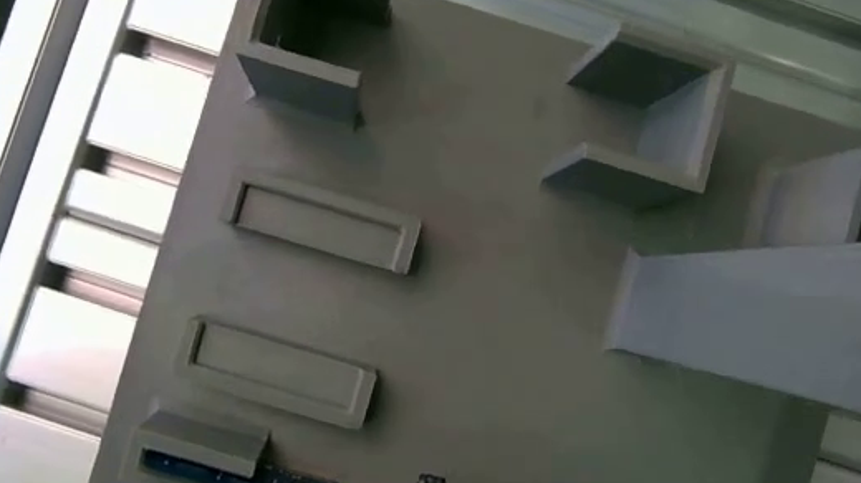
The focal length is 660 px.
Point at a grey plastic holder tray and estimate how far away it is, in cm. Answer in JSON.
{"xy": [404, 300], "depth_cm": 20.3}
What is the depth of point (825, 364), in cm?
11.1
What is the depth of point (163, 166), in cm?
20.9
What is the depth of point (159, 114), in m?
0.210
